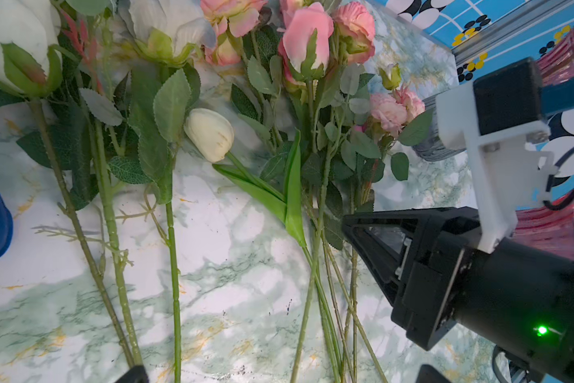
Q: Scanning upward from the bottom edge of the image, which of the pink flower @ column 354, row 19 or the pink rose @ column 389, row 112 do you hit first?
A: the pink rose
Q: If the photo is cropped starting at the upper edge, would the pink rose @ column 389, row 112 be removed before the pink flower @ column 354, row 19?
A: no
